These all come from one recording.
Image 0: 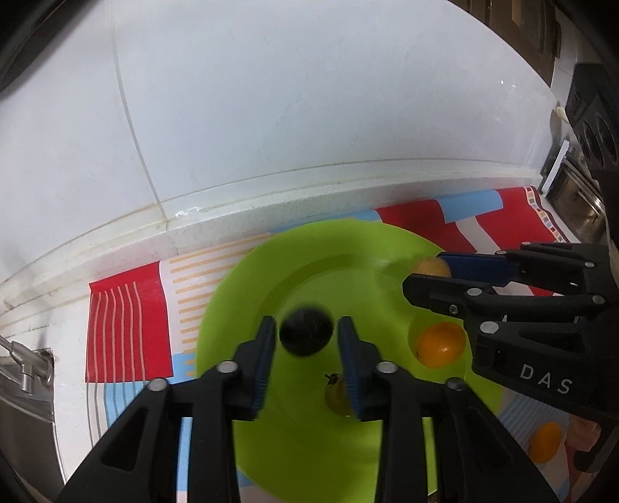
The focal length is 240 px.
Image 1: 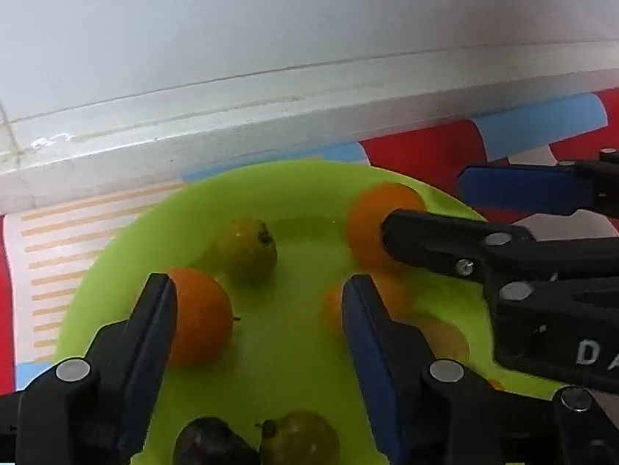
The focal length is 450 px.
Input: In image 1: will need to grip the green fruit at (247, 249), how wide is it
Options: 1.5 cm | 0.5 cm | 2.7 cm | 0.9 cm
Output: 2.7 cm
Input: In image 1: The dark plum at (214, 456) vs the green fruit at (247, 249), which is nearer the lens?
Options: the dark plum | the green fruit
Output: the dark plum
